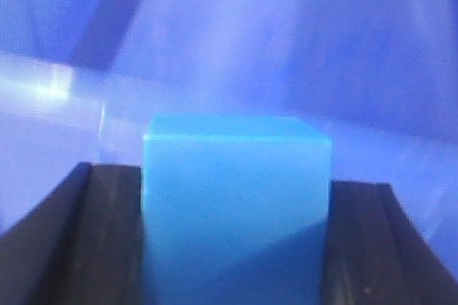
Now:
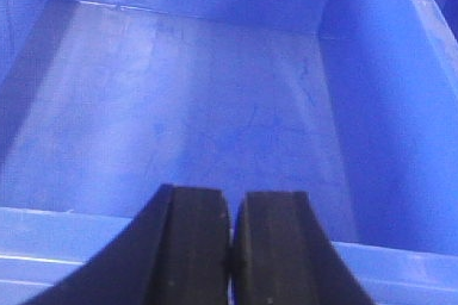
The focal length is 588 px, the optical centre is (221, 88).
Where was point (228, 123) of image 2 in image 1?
[339, 28]
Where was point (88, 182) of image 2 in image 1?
[197, 75]
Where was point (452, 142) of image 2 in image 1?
out of view
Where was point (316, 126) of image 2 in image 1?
[434, 39]
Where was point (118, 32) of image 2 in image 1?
out of view
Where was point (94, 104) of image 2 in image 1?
out of view
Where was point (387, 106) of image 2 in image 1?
out of view
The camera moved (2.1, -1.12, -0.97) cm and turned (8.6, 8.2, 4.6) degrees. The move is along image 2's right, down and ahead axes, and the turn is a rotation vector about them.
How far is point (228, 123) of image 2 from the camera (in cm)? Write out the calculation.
In image 1: (339, 28)
Lens distortion: small
Without the rotation = (339, 28) rotated by (-8.6, -8.2, -4.6) degrees = (251, 111)
Parallax in x = 251 - 228 = 23 px
Pixels from centre = 251 - 221 = 30 px
Depth = (focal length * move right - pixels from centre * move ahead) / parallax = (588 * 2.1 - 30 * (-0.97)) / 23 = (1234.8 - (-29.1)) / 23 = 1263.9 / 23 = 55.0 cm
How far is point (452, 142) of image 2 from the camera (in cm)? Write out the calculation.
In image 1: out of view, so can't triangulate
Depth by eye: about 33.1 cm
